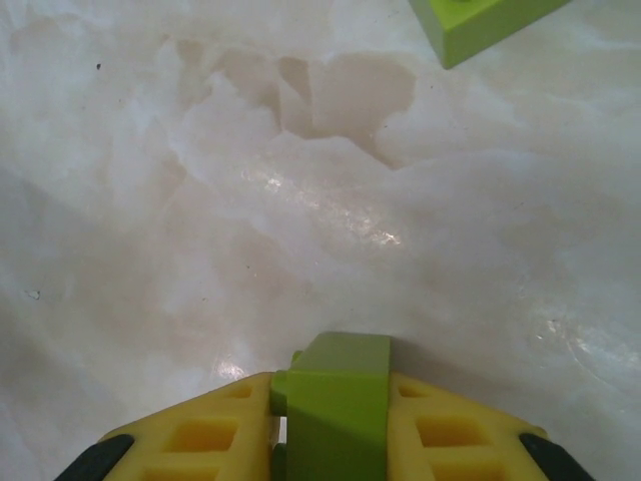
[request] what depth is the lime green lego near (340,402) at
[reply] Around 2.8in.
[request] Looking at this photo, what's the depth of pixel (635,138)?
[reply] Close to 3.4in.
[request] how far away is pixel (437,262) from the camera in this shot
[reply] Roughly 3.9in from the viewpoint.
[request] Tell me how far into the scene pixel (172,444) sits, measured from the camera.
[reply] Somewhere near 2.6in.
